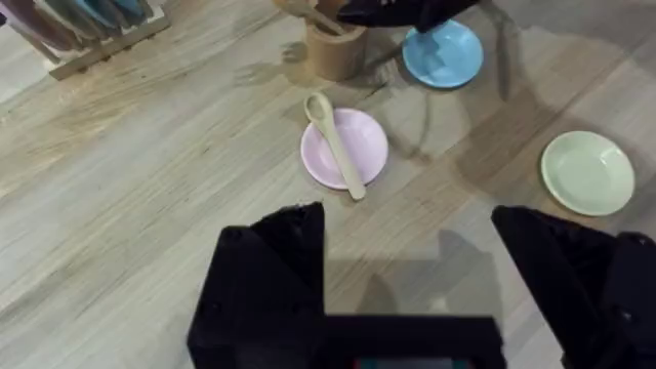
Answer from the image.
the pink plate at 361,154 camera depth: 34.4 cm.
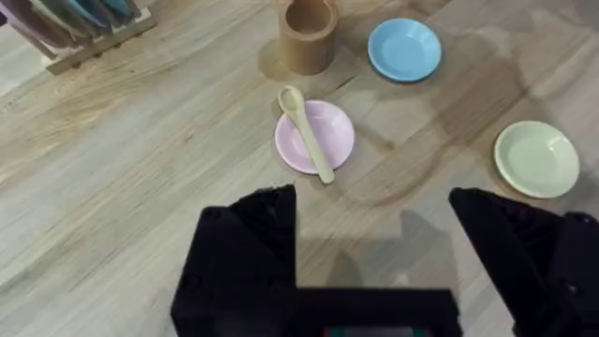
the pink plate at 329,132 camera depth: 34.7 cm.
